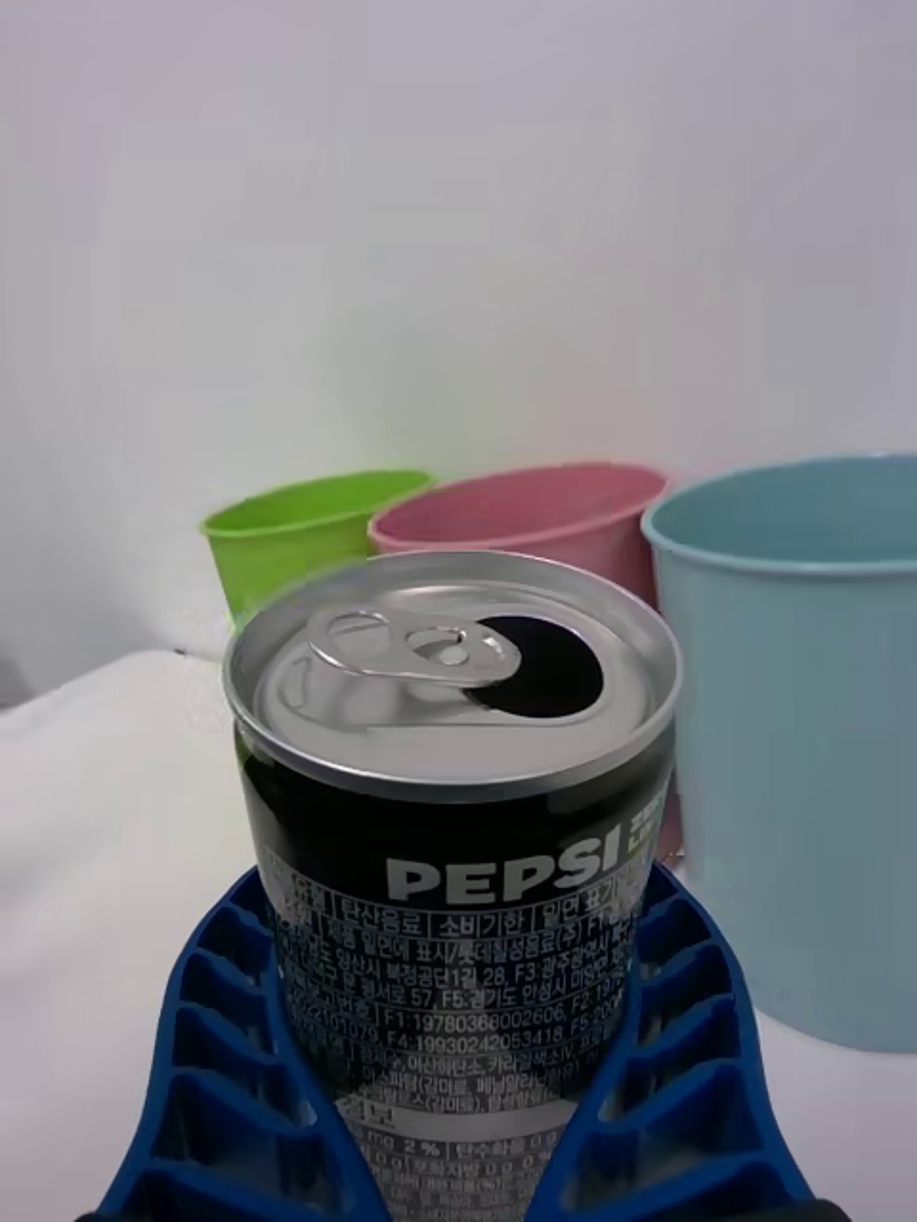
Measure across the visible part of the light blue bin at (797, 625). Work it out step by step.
True size: about 25.9 cm
Opposite edges: (780, 466), (780, 1018)
Size in the image = 1018 - 466 = 552 px
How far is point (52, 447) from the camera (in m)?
0.89
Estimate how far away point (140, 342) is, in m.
0.71
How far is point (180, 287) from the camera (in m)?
0.64
